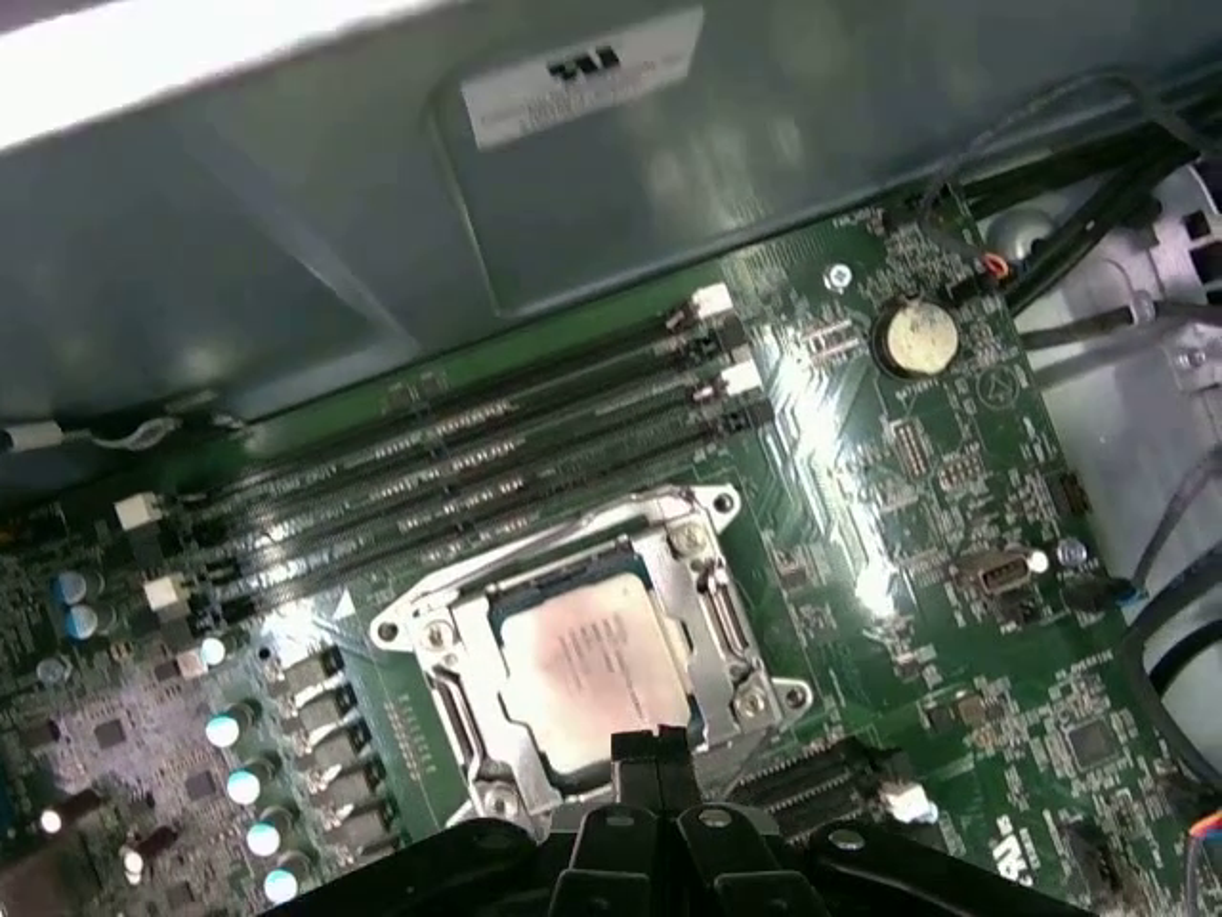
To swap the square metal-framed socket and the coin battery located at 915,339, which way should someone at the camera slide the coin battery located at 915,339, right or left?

Left

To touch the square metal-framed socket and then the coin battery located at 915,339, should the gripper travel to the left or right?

Right

